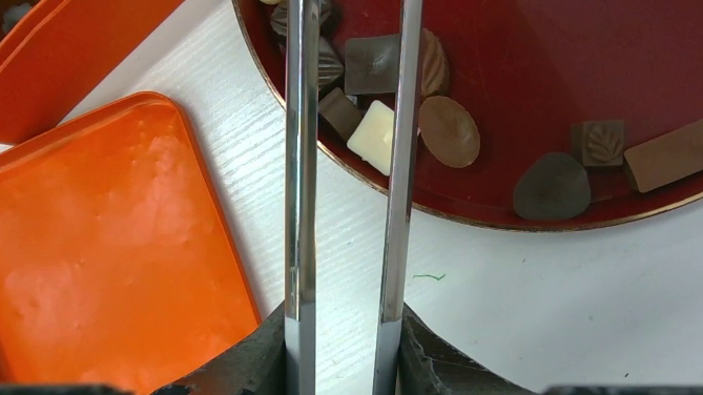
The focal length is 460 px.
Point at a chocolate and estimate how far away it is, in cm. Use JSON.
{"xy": [682, 152], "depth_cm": 20.1}
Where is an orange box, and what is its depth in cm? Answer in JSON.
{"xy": [73, 39], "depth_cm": 22.8}
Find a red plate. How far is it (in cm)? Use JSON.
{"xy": [657, 65], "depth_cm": 21.3}
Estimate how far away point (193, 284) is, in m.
0.264
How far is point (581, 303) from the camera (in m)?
0.231
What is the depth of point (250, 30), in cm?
22.4
